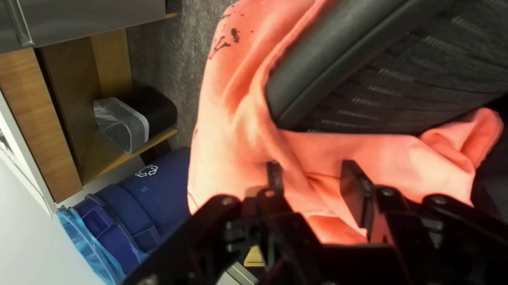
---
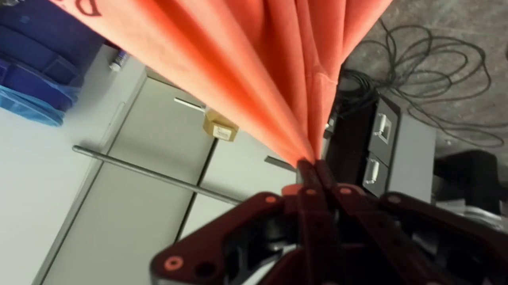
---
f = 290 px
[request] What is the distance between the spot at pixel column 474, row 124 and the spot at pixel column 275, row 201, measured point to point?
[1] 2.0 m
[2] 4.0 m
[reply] 1
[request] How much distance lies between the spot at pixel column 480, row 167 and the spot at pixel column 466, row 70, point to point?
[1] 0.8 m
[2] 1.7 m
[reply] 1
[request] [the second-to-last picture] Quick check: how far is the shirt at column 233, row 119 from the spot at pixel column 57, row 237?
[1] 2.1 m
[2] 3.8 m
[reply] 1
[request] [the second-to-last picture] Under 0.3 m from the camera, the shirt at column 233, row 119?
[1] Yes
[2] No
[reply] 1
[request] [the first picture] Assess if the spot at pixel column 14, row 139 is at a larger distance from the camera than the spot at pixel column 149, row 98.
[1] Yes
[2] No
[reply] 2
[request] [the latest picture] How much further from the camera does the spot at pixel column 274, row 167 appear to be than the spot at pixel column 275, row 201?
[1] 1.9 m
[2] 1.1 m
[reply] 1
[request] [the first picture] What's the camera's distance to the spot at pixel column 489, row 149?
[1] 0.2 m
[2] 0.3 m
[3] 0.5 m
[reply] 1
